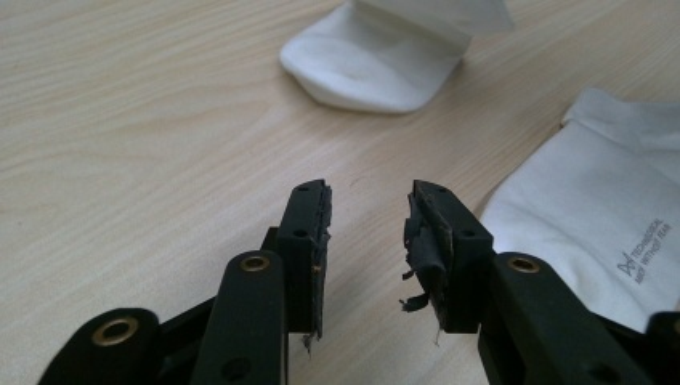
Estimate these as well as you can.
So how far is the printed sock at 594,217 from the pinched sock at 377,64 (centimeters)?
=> About 13.2 centimeters.
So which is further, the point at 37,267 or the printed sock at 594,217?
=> The printed sock at 594,217.
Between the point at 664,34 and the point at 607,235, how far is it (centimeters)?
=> About 21.4 centimeters.
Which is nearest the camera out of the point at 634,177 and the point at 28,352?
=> The point at 28,352.
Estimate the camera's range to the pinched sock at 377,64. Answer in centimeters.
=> About 19.6 centimeters.
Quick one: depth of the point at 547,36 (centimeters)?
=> About 23.8 centimeters.
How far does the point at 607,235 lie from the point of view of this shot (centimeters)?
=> About 15.7 centimeters.
